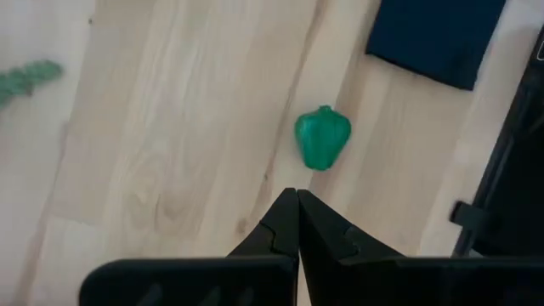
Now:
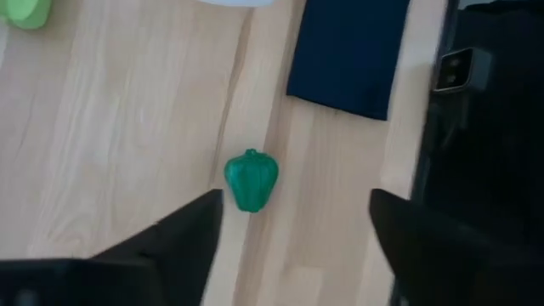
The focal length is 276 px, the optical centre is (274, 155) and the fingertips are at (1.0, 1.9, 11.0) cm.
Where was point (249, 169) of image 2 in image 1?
[324, 125]
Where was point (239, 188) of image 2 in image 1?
[310, 143]
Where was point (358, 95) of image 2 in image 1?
[444, 60]
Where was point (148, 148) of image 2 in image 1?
[220, 96]
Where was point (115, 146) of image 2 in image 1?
[190, 92]
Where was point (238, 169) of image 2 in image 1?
[312, 124]
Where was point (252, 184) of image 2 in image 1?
[324, 140]
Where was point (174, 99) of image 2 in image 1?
[250, 49]
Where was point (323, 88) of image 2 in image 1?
[406, 49]
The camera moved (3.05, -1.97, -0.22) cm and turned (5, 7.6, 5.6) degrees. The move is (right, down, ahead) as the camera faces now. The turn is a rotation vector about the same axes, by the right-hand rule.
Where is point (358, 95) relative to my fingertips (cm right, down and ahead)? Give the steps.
In image 1: (444, 60)
Lens distortion: small
Without the rotation = (444, 60) rotated by (-5, -7.6, -5.6) degrees = (386, 79)
Disparity in x = 386 - 358 = 28 px
Pixels from centre = 386 - 274 = 112 px
Depth = (focal length * move right - pixels from centre * move ahead) / disparity = (276 * 3.05 - 112 * (-0.22)) / 28 = (841.8 - (-24.64)) / 28 = 866.44 / 28 = 30.9 cm
Right of the camera = (x - centre x) * depth / focal length = (358 - 274) * 30.9 / 276 = 9.4 cm
Down from the camera = (y - centre y) * depth / focal length = (95 - 155) * 30.9 / 276 = -6.7 cm
Offset = (right, down, depth) - fingertips = (9.4, -6.7, 30.9) - (1.0, 1.9, 11.0) = (8.4, -8.6, 19.9) cm
Would the fingertips close on that exact spot? no
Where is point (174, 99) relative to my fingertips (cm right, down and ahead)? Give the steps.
In image 1: (250, 49)
Lens distortion: small
Without the rotation = (250, 49) rotated by (-5, -7.6, -5.6) degrees = (205, 78)
Disparity in x = 205 - 174 = 31 px
Pixels from centre = 205 - 274 = -69 px
Depth = (focal length * move right - pixels from centre * move ahead) / disparity = (276 * 3.05 - (-69) * (-0.22)) / 31 = (841.8 - 15.18) / 31 = 826.62 / 31 = 26.7 cm
Right of the camera = (x - centre x) * depth / focal length = (174 - 274) * 26.7 / 276 = -9.7 cm
Down from the camera = (y - centre y) * depth / focal length = (99 - 155) * 26.7 / 276 = -5.4 cm
Offset = (right, down, depth) - fingertips = (-9.7, -5.4, 26.7) - (1.0, 1.9, 11.0) = (-10.7, -7.3, 15.7) cm
Would the fingertips close on that exact spot? no
